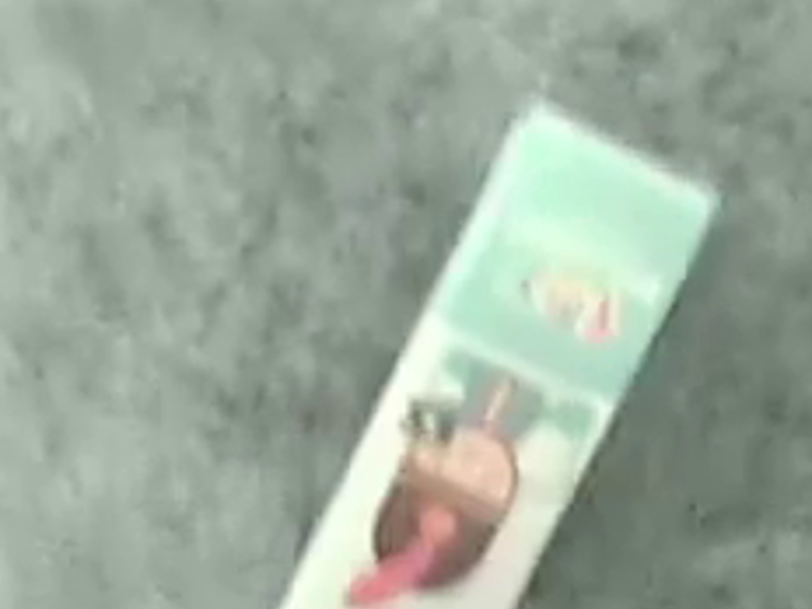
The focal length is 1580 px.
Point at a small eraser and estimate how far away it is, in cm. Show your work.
Position in the image: (572, 257)
Opposite edges: (359, 442), (546, 536)
Span in pixels = sqrt((546 - 359)^2 + (536 - 442)^2) = 209 px
Physical span ≈ 1.8 cm
Distance = focal length * physical span / span in pixels = 1580 * 1.8 / 209 = 13.6 cm
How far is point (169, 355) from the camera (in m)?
0.138
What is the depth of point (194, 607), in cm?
14.3
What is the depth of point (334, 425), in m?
0.139
